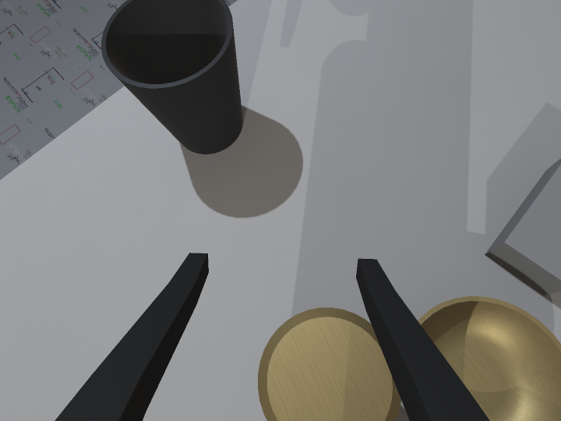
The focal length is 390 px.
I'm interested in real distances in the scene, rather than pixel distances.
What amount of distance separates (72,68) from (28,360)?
5.059ft

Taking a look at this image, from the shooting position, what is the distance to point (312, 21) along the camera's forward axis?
0.375 metres

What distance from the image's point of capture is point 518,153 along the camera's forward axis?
30.9 centimetres

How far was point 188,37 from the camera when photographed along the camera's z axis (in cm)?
29.7

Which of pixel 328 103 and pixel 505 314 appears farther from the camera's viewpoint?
pixel 328 103

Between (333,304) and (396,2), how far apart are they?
0.946ft

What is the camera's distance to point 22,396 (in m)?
0.279

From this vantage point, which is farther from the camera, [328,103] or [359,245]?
[328,103]

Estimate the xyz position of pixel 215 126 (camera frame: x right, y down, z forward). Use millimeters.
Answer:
(-48, -62, 294)

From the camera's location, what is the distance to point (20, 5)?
5.530 feet

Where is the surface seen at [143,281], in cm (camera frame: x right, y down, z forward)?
(-10.4, 5.4, 30.1)

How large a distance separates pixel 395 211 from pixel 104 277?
0.754 feet

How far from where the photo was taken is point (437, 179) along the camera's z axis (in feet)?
1.010

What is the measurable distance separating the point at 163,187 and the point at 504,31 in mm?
329

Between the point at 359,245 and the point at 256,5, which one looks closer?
the point at 359,245

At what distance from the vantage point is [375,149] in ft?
1.056

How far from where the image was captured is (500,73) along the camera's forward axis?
0.336 metres
